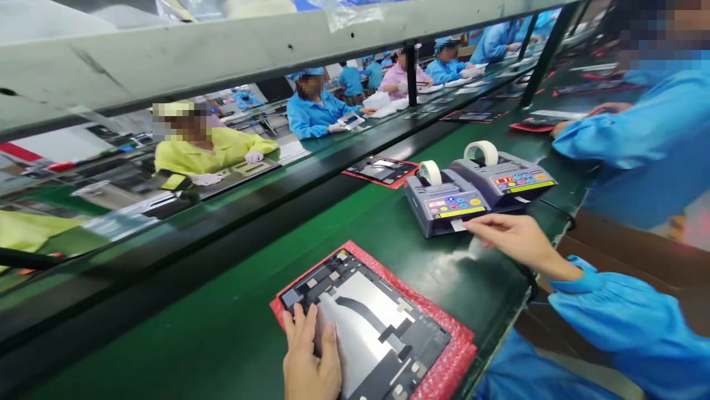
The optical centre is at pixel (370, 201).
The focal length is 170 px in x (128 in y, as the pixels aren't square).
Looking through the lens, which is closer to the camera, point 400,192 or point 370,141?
point 400,192

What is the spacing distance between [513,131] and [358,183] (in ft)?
2.278

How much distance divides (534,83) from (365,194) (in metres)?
1.034

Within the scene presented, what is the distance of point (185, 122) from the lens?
0.891 metres

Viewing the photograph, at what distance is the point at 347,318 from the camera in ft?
0.906

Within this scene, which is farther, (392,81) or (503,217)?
(392,81)

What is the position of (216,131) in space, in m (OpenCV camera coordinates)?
(-0.836, -0.503, 0.942)

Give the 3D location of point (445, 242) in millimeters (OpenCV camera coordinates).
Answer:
(166, 123, 389)

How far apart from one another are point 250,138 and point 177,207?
0.629 meters

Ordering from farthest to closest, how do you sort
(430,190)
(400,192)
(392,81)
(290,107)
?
(392,81) > (290,107) > (400,192) > (430,190)

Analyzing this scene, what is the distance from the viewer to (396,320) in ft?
0.845

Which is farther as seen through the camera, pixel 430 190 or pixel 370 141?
pixel 370 141

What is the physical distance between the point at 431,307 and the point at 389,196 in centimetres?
36.9

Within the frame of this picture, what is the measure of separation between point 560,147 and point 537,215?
31.3 cm

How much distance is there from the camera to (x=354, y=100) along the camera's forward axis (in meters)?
4.103

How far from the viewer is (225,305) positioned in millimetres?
386

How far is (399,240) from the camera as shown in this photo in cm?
41.5

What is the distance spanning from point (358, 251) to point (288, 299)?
0.541ft

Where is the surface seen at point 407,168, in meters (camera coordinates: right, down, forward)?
(0.137, -0.166, 0.653)

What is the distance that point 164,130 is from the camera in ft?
2.842

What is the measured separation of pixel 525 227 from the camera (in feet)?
0.738

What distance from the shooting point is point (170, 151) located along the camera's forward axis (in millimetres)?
863

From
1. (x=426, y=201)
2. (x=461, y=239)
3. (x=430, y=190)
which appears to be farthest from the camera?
(x=461, y=239)
